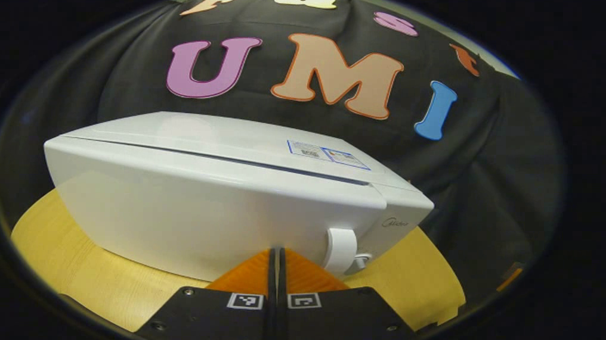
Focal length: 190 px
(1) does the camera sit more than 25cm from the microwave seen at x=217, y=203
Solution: no
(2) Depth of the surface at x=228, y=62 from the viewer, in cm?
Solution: 45.5cm
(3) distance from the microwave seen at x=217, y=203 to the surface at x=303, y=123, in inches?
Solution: 19.6in
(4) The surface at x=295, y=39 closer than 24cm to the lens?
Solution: no
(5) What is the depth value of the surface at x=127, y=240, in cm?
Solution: 12.2cm
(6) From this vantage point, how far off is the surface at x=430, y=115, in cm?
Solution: 53.7cm
